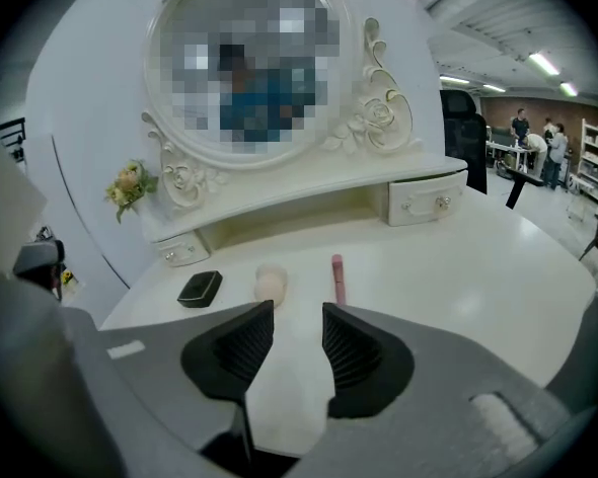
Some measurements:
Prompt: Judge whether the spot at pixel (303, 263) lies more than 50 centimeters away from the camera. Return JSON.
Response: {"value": false}

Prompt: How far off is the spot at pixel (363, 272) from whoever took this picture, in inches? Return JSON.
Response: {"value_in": 7}

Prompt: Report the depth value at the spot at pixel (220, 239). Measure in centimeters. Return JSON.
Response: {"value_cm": 38}

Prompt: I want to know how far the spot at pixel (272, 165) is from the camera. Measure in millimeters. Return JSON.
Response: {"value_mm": 318}

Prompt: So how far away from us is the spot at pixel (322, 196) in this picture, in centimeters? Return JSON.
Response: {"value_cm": 34}

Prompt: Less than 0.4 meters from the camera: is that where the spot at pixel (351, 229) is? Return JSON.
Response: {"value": true}

